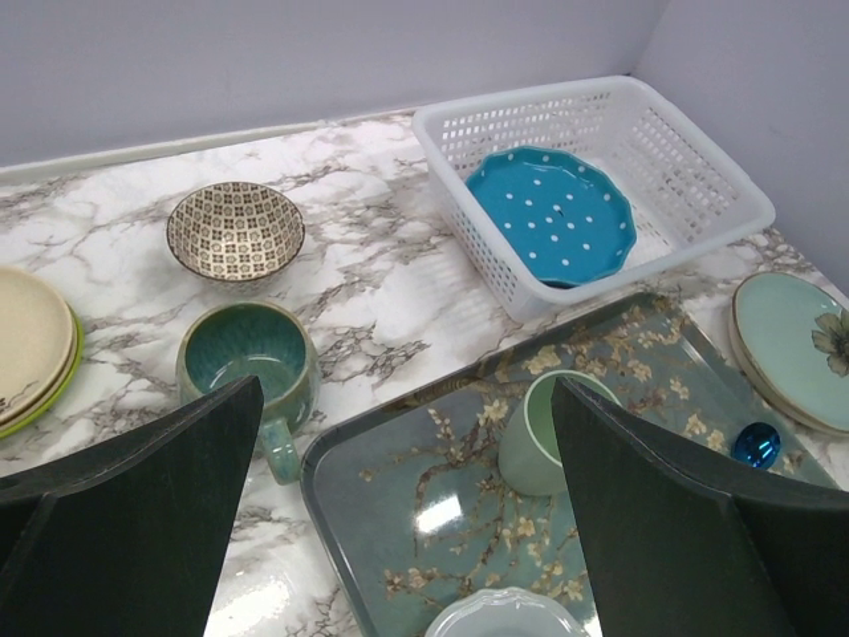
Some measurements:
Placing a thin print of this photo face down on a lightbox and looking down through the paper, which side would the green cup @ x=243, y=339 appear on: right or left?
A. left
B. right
B. right
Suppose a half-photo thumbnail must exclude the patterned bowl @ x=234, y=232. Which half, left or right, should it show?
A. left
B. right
B. right
